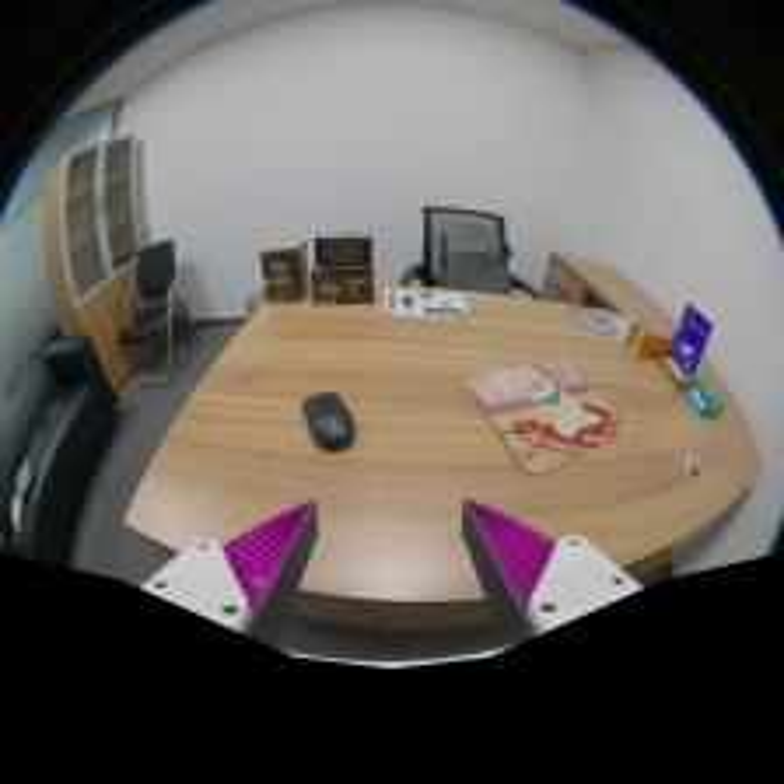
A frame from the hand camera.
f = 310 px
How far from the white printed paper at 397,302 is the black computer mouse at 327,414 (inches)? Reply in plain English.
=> The distance from the black computer mouse at 327,414 to the white printed paper at 397,302 is 16.6 inches.
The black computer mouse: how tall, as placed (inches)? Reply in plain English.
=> The black computer mouse rises 1.2 inches from the table.
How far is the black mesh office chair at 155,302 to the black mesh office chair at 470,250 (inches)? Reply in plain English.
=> distance from the black mesh office chair at 155,302 to the black mesh office chair at 470,250 is roughly 88.6 inches
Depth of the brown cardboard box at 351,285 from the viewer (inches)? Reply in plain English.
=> The z-distance from the camera to the brown cardboard box at 351,285 is 26.7 inches.
